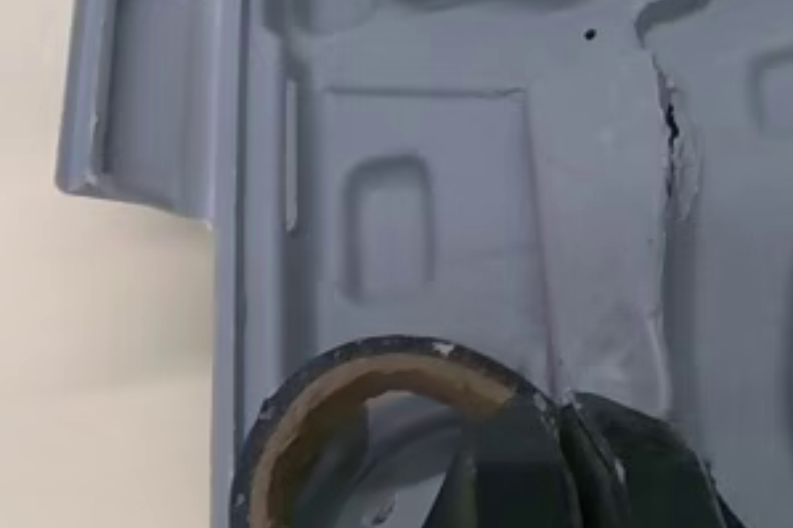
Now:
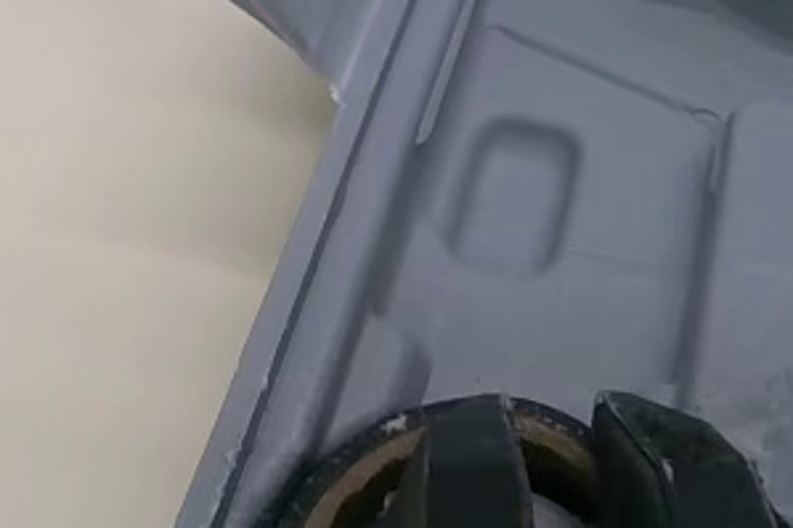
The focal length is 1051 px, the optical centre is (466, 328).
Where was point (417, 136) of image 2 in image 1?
[287, 225]
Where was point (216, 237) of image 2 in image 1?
[185, 351]
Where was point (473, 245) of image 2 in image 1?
[368, 285]
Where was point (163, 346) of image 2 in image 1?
[177, 453]
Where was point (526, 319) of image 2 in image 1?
[425, 331]
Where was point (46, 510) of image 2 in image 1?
out of view
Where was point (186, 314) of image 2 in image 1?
[185, 421]
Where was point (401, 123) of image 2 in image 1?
[269, 220]
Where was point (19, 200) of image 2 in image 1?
[33, 381]
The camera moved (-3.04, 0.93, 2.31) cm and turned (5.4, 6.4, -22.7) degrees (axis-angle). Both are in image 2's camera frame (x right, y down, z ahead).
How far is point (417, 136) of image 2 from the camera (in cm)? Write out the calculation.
Same point in image 1: (287, 225)
Lens distortion: small
Corrected for the turn = (287, 225) rotated by (-5.4, -6.4, 22.7) degrees = (204, 236)
Shift in x = 204 − 417 = -213 px
Pixels from centre = 204 − 466 = -262 px
Depth = (focal length × move right − pixels from centre × move ahead) ÷ shift = (1051 × (-3.04) − (-262) × 2.31) ÷ (-213) = (-3195.04 − (-605.22)) ÷ (-213) = -2589.82 ÷ (-213) = 12.2 cm
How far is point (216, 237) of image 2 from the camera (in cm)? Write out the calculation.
Same point in image 1: (185, 351)
Lens distortion: small
Corrected for the turn = (185, 351) rotated by (-5.4, -6.4, 22.7) degrees = (51, 312)
Shift in x = 51 − 216 = -165 px
Pixels from centre = 51 − 466 = -415 px
Depth = (focal length × move right − pixels from centre × move ahead) ÷ shift = (1051 × (-3.04) − (-415) × 2.31) ÷ (-165) = (-3195.04 − (-958.65)) ÷ (-165) = -2236.39 ÷ (-165) = 13.6 cm
